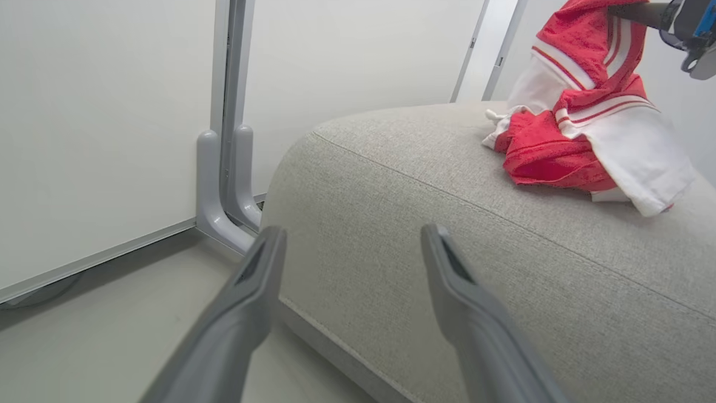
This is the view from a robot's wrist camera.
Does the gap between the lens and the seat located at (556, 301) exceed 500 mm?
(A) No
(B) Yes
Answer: A
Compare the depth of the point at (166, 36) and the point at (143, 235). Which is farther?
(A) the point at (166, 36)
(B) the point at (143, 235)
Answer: B
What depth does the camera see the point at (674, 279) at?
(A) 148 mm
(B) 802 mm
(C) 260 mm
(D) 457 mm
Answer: C
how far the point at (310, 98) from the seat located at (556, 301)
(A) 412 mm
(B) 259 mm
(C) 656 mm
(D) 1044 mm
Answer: C
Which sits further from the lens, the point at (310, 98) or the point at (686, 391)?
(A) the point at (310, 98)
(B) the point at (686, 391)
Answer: A
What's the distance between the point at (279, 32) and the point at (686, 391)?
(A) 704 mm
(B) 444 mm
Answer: A
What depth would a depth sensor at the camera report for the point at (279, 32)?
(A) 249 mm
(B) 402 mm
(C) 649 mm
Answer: C
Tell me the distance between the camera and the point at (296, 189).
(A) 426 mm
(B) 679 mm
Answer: A
